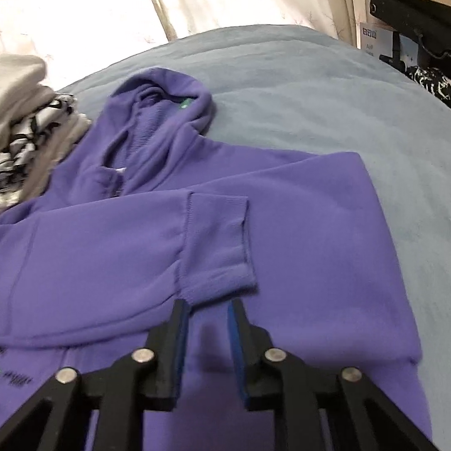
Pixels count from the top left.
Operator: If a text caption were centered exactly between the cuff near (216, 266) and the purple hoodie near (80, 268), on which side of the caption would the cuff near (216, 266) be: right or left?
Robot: Right.
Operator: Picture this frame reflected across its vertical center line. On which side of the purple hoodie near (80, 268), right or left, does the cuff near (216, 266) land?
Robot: Left.
